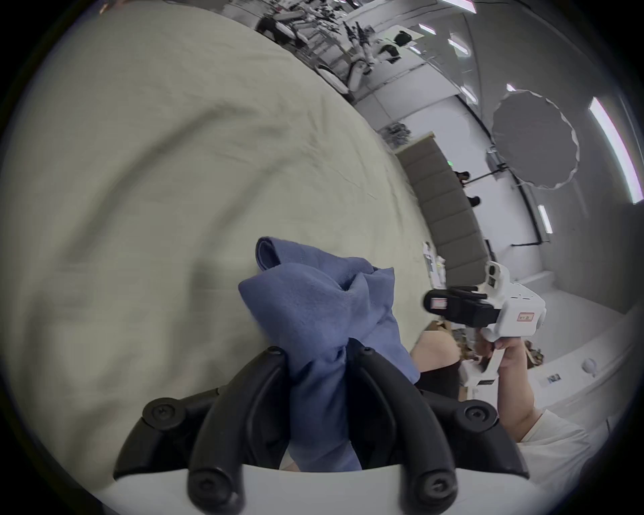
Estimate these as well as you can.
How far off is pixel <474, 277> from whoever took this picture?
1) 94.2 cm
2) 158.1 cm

1)

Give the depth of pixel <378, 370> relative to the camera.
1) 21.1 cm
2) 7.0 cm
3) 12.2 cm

2)

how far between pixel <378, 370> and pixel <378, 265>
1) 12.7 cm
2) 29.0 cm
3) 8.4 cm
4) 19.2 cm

2)

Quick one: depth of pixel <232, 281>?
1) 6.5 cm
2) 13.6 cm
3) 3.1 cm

2)

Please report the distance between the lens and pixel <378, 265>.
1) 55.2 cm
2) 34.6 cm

2)

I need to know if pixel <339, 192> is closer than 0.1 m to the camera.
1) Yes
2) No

2)

